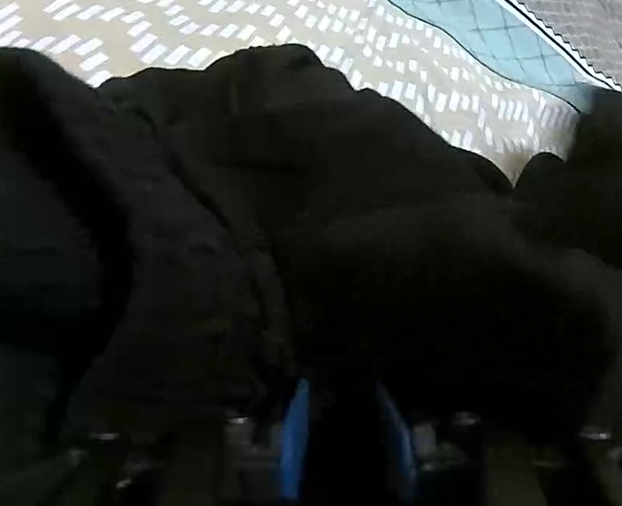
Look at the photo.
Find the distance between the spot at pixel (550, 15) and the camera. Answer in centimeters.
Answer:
41.8 centimeters.
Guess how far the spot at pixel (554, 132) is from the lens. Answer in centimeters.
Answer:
35.6 centimeters.
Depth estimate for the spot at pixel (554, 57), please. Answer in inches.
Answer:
16.0 inches.
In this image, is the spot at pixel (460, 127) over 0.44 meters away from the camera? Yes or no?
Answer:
No.
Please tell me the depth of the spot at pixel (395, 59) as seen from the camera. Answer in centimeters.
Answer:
30.8 centimeters.
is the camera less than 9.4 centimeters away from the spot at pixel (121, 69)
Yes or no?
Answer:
No.
